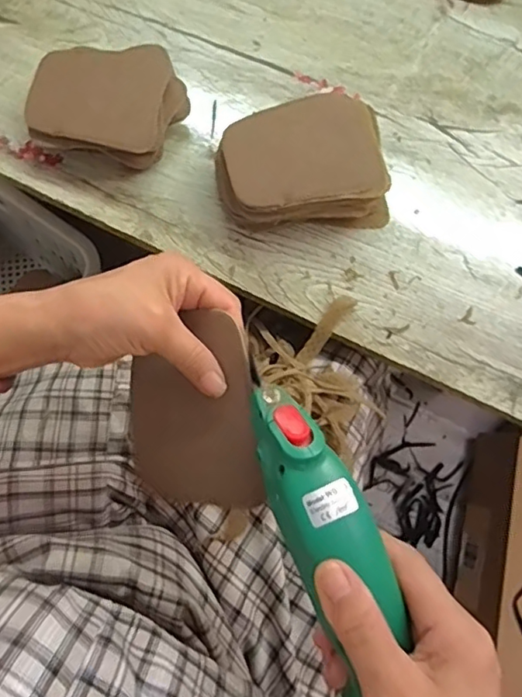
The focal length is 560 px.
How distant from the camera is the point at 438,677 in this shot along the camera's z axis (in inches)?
10.01

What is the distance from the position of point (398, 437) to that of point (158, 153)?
2.258ft

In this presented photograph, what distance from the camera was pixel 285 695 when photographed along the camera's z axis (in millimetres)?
402

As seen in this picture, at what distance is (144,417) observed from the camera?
13.68 inches

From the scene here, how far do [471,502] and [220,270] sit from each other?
68.6 centimetres

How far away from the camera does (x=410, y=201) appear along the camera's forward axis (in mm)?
489

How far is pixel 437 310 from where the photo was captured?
46.5cm

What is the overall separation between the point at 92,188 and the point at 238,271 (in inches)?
5.87

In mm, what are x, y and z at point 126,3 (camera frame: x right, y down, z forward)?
(-136, -347, 520)

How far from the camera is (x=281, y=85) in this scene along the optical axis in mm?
508

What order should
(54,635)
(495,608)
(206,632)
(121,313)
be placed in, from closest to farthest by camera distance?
1. (54,635)
2. (121,313)
3. (206,632)
4. (495,608)

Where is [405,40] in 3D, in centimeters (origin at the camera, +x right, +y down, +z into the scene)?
(14.3, -30.4, 53.3)

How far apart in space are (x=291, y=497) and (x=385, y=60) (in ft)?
1.448

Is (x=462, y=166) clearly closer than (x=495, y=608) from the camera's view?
Yes

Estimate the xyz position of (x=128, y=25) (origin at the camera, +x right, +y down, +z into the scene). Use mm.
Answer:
(-131, -319, 512)

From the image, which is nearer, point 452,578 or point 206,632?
point 206,632

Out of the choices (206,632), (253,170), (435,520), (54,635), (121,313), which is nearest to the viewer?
(54,635)

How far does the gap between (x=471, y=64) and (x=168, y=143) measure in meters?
0.307

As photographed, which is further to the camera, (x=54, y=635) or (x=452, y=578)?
(x=452, y=578)

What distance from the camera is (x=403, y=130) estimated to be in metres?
0.506

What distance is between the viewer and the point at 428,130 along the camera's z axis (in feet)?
1.669

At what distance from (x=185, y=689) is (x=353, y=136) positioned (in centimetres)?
37.9

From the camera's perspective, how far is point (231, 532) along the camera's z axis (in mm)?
419
